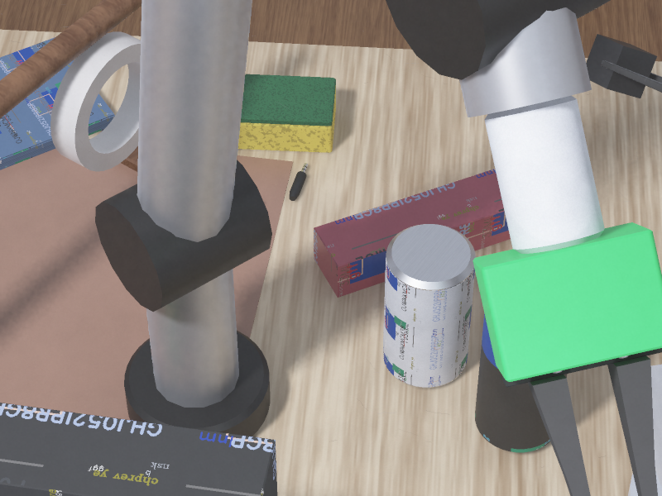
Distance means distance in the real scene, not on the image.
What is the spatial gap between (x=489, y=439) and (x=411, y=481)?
0.067m

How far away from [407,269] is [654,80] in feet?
0.757

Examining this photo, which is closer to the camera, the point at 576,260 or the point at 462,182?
the point at 576,260

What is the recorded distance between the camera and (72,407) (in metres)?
1.375

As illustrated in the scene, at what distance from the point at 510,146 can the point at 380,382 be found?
52.2 cm

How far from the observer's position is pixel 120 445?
1.014 meters

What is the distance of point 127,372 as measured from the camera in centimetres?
135.6

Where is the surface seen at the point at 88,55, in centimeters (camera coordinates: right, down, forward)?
(-18.0, -14.3, 133.9)

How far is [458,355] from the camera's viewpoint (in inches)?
53.95

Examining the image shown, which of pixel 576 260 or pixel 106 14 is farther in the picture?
pixel 106 14

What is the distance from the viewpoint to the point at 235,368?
1.334 metres

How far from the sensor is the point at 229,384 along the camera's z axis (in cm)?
133.3

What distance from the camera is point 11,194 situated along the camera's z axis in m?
1.531

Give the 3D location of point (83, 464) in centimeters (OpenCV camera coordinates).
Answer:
(-13.8, 12.1, 100.6)

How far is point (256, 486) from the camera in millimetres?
995

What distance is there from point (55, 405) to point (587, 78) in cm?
61.8

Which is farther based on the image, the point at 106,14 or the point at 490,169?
the point at 490,169
